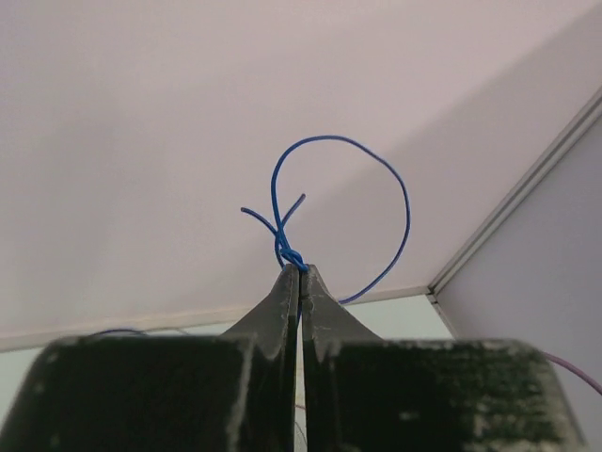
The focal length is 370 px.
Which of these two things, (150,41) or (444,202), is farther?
(444,202)

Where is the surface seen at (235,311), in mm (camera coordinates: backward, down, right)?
(-778, 174, -145)

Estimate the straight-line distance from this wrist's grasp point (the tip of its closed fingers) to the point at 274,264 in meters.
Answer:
0.574

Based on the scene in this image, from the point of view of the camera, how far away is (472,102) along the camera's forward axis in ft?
1.943

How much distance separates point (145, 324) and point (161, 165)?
14.23 inches

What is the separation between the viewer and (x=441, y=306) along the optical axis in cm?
104.9

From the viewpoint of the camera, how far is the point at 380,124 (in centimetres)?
55.6

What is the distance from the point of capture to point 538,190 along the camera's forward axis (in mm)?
812

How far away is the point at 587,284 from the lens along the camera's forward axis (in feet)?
2.403

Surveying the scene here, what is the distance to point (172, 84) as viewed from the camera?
15.98 inches

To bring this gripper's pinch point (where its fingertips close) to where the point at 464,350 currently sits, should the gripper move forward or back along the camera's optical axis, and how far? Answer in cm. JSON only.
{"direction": "back", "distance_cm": 11.7}

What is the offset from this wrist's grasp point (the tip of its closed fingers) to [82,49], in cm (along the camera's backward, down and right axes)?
(-20.3, -19.1, -21.3)

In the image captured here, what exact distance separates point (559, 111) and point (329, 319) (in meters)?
0.812

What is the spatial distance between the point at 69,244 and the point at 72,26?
0.962 feet

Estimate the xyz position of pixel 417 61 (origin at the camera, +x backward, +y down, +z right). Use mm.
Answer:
(-499, -228, 154)

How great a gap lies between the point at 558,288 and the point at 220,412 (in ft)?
3.074

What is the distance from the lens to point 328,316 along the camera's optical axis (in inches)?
3.54

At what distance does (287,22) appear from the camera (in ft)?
1.320

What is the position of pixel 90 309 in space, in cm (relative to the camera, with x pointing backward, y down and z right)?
(-61.9, 13.6, -36.3)

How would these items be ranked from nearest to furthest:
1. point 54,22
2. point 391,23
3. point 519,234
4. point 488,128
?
1. point 54,22
2. point 391,23
3. point 488,128
4. point 519,234

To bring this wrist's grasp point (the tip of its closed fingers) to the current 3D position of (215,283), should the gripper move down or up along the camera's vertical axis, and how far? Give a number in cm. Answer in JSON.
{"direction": "down", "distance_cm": 8.6}

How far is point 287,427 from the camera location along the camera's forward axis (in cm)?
6.7

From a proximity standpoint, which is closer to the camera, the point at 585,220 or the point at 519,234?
the point at 585,220

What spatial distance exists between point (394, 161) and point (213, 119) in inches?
12.62

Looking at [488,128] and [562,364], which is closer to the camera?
[488,128]

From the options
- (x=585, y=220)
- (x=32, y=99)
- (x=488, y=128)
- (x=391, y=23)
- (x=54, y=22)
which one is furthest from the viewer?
(x=585, y=220)

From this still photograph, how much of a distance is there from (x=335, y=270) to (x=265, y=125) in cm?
42.2
